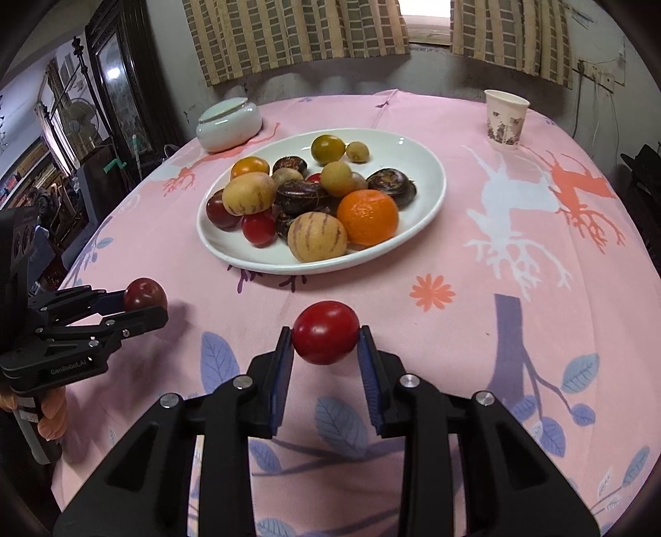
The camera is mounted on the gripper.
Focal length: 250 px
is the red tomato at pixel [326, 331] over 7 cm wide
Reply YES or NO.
NO
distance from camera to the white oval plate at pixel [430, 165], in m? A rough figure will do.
Close to 0.23 m.
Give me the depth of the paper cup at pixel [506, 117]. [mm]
241 mm from the camera.
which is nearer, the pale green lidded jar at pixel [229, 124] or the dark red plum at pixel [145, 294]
It looks like the dark red plum is nearer.
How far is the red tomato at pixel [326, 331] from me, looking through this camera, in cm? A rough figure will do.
Somewhere near 11 cm.
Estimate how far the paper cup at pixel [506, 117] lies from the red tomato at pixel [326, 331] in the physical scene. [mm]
372 mm
